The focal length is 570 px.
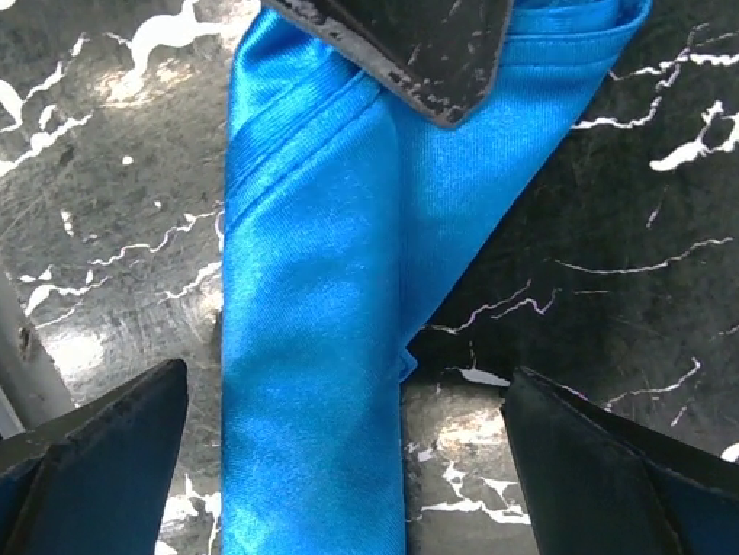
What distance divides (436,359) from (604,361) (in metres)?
0.04

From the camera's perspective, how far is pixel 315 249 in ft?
0.39

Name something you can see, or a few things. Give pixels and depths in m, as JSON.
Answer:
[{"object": "napkin", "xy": [312, 416], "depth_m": 0.128}]

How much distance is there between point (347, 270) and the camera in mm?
120

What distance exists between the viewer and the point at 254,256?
0.12 meters

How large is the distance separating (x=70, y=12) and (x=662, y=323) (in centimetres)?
16.7

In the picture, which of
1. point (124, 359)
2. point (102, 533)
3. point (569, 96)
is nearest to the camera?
point (102, 533)

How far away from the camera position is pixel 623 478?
85 millimetres

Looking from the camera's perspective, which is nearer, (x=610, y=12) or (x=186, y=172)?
(x=610, y=12)

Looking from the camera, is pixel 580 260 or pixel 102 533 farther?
pixel 580 260

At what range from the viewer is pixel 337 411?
0.13m

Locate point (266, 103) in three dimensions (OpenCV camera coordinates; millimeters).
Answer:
(-21, -34, 114)

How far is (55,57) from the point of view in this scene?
14.4 centimetres

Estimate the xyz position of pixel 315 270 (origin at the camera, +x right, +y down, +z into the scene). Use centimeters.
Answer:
(-1.1, -0.1, 12.0)

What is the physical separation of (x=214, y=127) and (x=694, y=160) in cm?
11.5

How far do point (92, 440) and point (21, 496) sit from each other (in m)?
0.02

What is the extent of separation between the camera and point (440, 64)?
0.317ft

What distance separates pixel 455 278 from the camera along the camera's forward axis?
137 millimetres
